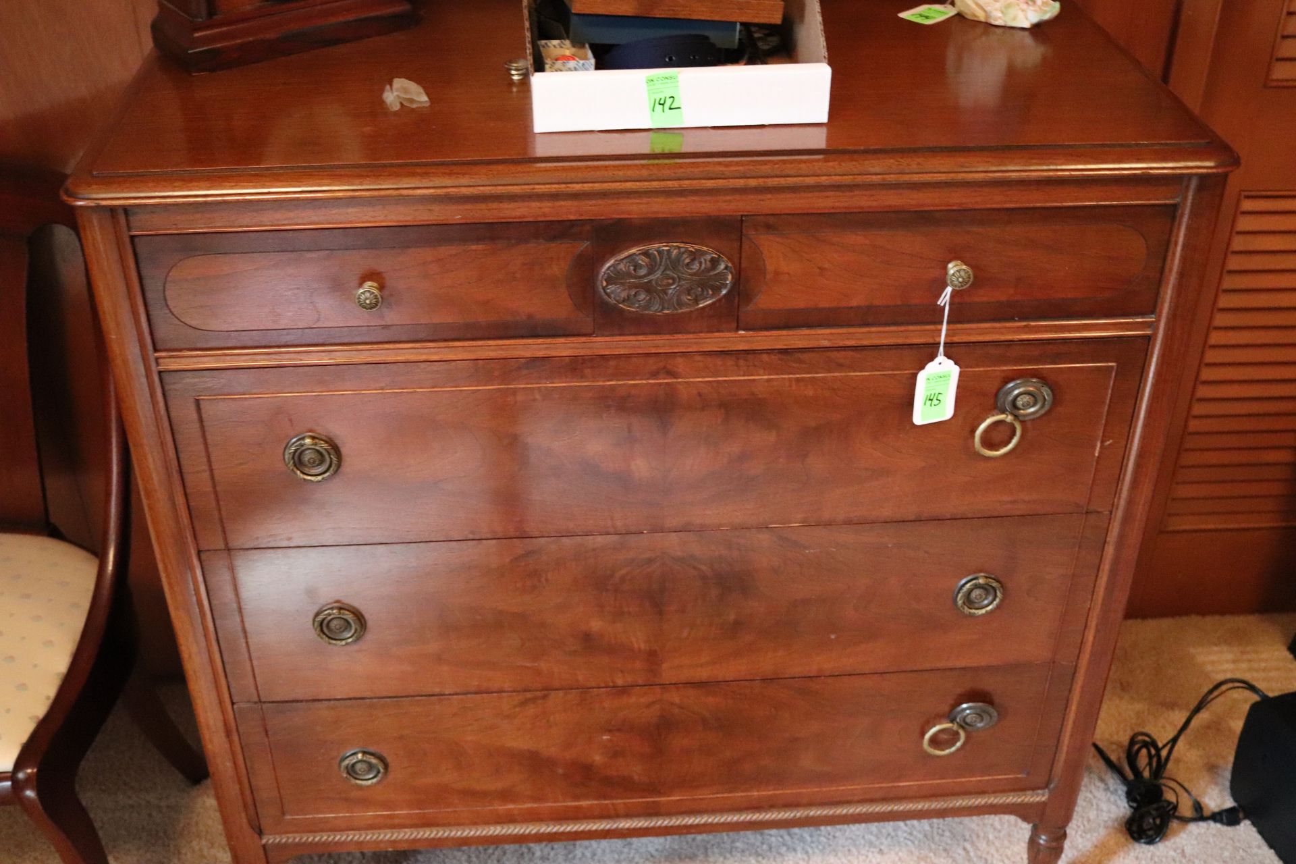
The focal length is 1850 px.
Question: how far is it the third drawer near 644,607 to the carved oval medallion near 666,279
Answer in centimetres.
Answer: approx 39.9 cm

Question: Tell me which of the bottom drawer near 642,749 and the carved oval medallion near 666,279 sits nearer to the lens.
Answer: That would be the carved oval medallion.

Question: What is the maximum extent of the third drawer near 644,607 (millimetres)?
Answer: Around 965 mm, longest side.

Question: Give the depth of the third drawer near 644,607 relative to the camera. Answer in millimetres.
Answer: Approximately 2049 mm.

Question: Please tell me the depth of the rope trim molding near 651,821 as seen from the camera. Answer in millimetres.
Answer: 2211 mm from the camera.

